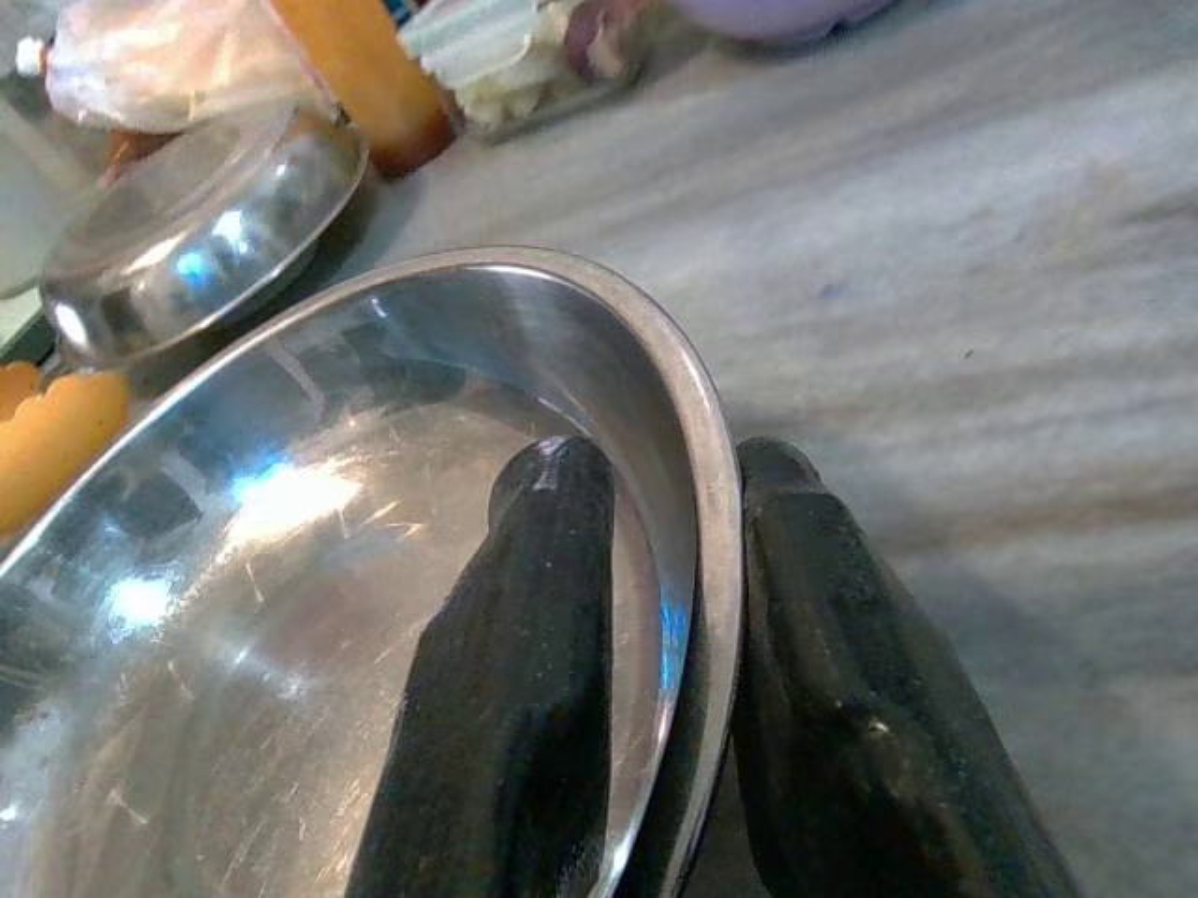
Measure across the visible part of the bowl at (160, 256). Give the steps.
Physical size ≈ 14.5 cm
Edge pixels: (52, 325), (356, 133)
Apparent size = √((356 - 52)² + (325 - 133)²) = 360 px
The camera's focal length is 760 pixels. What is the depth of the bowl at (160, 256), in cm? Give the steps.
Distance from the camera = focal length · physical size / apparent size = 760 · 14.5 / 360 = 30.6 cm
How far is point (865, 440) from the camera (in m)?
0.126
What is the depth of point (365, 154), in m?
0.333
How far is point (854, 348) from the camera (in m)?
0.142
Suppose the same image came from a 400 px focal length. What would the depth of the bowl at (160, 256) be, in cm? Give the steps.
Distance from the camera = focal length · physical size / apparent size = 400 · 14.5 / 360 = 16.1 cm
